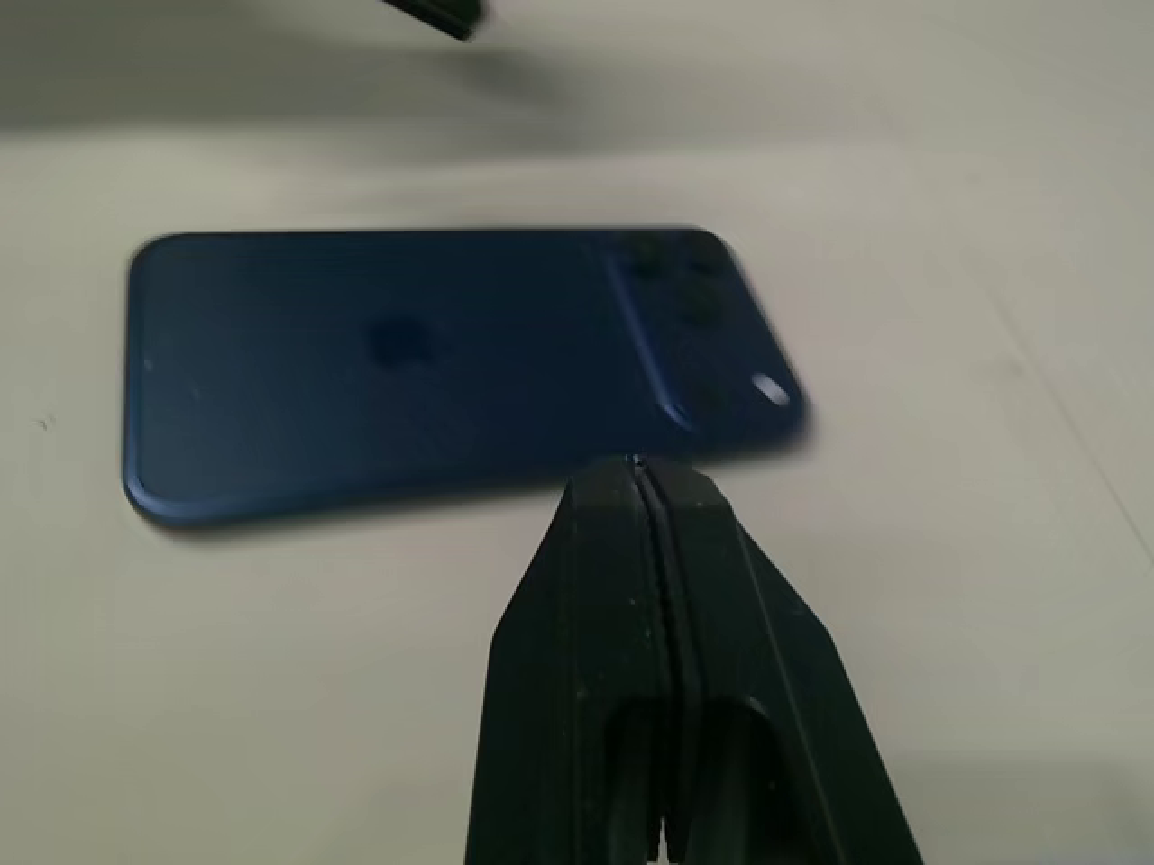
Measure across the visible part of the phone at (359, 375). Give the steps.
Real size ≈ 16.9 cm
Edge pixels: (126, 381), (788, 365)
Size in the image = √((788 - 126)² + (381 - 365)²) = 662 px
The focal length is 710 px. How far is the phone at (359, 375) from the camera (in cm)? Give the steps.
Distance from the camera = focal length · real size / size in the image = 710 · 16.9 / 662 = 18.1 cm
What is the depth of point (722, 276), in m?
0.218
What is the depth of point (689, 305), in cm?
20.9
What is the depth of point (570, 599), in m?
0.065
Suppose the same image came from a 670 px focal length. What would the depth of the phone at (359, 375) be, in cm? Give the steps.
Distance from the camera = focal length · real size / size in the image = 670 · 16.9 / 662 = 17.1 cm
